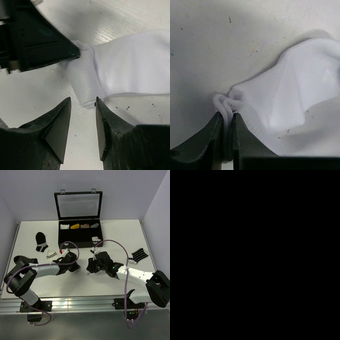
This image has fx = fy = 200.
The gap between the jaw tips and the plain white sock @ [299, 86] is about 10.5 centimeters.
